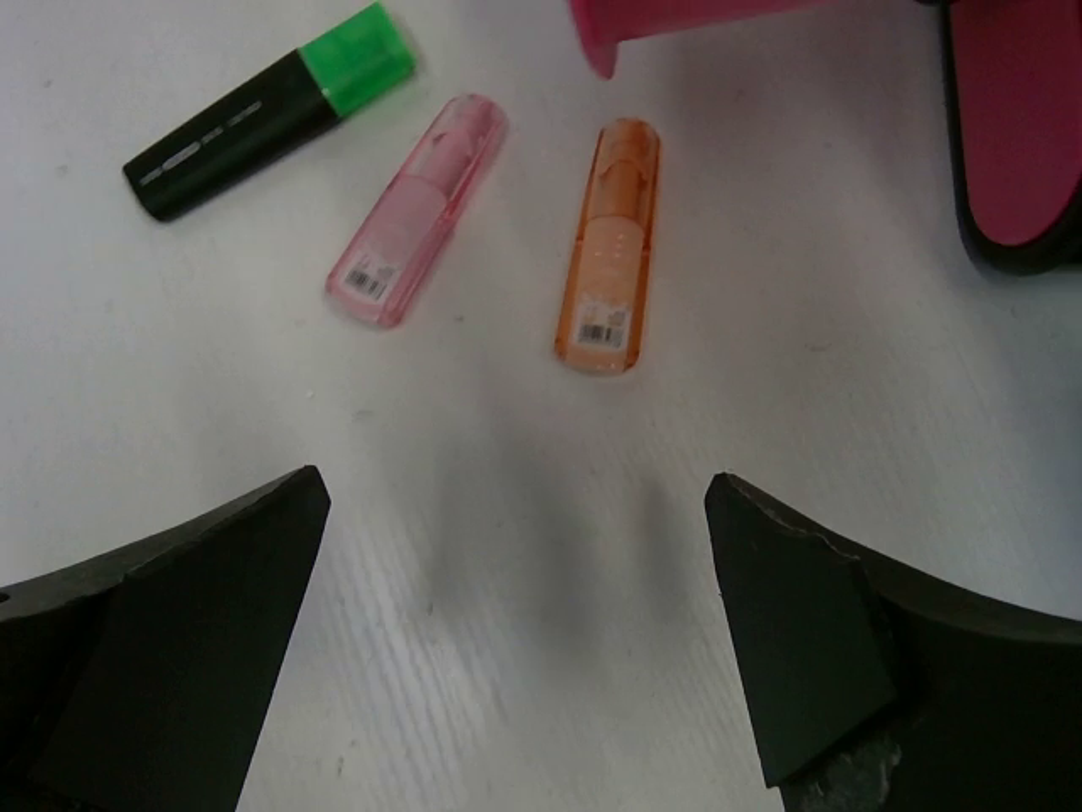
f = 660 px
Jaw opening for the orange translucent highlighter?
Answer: About 2.4 cm across.
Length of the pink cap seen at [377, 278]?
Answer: 8.4 cm.
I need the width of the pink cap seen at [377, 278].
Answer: It's about 2.5 cm across.
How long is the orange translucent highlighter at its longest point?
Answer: close to 8.5 cm
